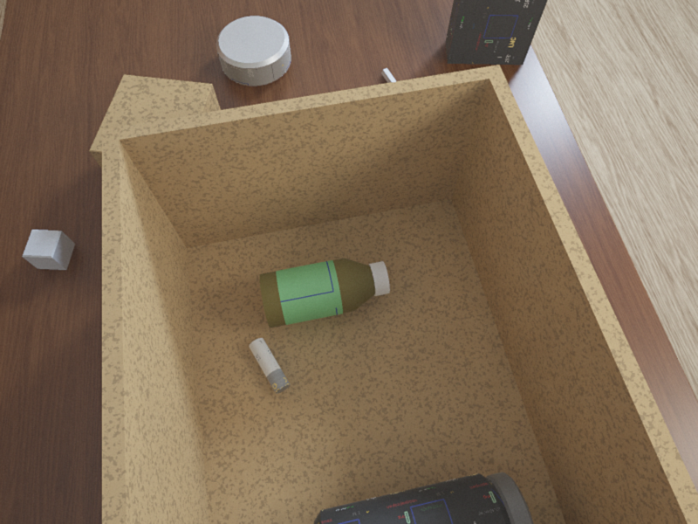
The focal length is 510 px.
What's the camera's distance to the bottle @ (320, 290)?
About 44.4cm.
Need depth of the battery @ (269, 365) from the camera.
About 45.0cm.
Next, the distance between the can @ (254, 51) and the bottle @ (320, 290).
About 31.6cm.
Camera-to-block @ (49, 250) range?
About 48.7cm.
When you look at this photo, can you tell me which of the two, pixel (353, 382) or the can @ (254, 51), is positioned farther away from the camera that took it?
The can @ (254, 51).
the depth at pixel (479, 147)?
About 43.6cm.
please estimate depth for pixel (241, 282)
About 50.0cm.
